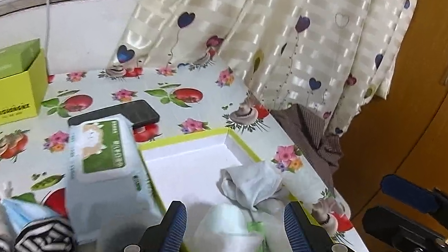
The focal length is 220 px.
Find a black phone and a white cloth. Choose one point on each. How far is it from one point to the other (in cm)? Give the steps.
Black phone: pixel (137, 112), depth ~ 37.5 cm
White cloth: pixel (253, 183), depth ~ 25.7 cm
Gap across the image ~ 22.6 cm
Depth gap = 37.5 - 25.7 = 11.8 cm
Total distance = sqrt(gap across the image**2 + depth gap**2) = sqrt(22.6**2 + 11.8**2) = 25.5 cm
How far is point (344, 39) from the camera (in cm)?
61.2
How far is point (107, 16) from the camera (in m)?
0.393
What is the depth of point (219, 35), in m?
0.526
